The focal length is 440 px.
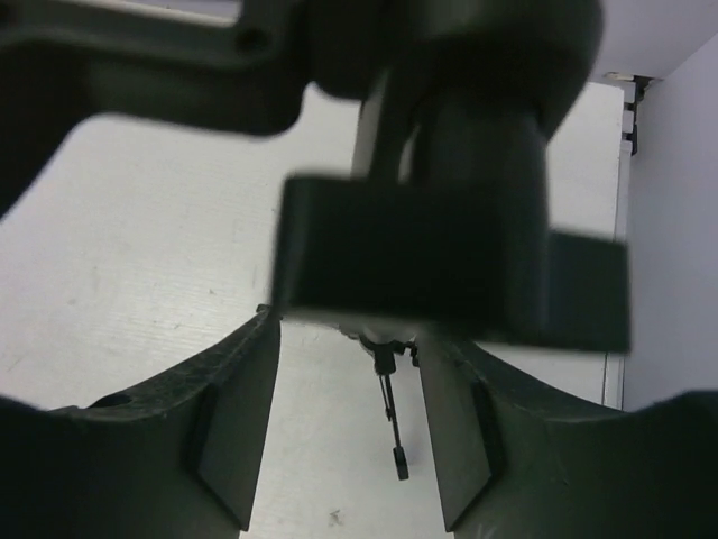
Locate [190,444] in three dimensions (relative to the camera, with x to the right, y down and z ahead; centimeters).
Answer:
(-2.6, 2.8, 6.9)

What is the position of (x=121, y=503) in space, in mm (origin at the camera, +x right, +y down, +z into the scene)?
(-30, 30, 55)

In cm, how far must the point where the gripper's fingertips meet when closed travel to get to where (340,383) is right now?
19.5

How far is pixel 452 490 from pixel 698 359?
0.289 metres

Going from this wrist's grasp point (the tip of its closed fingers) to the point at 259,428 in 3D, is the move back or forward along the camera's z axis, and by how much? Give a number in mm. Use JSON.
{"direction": "back", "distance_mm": 30}

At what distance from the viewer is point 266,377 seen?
126 millimetres

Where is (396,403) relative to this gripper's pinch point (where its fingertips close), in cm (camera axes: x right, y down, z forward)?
(3.3, 8.2, 18.0)

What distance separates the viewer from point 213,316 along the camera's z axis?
0.340 metres

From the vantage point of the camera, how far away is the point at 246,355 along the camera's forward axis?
103mm

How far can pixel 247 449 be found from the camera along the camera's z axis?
10.5 cm

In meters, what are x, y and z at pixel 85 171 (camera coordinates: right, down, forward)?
(-0.223, -0.080, 0.360)

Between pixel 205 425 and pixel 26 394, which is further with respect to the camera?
pixel 26 394

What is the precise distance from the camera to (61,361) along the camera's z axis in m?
0.332

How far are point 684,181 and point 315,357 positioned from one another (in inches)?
12.42

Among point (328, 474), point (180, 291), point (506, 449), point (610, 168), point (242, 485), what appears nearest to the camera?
point (506, 449)

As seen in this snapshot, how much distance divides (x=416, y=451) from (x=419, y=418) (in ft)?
0.078

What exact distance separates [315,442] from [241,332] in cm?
23.0

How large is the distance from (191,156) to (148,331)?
5.72 inches

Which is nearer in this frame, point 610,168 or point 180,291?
point 180,291

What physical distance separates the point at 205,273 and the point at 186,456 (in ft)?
0.964

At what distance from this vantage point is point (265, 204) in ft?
1.173

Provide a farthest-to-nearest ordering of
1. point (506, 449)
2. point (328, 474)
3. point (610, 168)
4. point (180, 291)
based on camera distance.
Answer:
point (610, 168)
point (180, 291)
point (328, 474)
point (506, 449)

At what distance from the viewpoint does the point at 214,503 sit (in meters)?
0.082

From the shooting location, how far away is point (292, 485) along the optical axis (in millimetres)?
317

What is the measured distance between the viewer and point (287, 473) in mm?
319

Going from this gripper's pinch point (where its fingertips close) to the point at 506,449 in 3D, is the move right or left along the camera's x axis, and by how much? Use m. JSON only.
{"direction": "right", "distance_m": 0.025}

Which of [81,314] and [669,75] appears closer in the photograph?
[81,314]
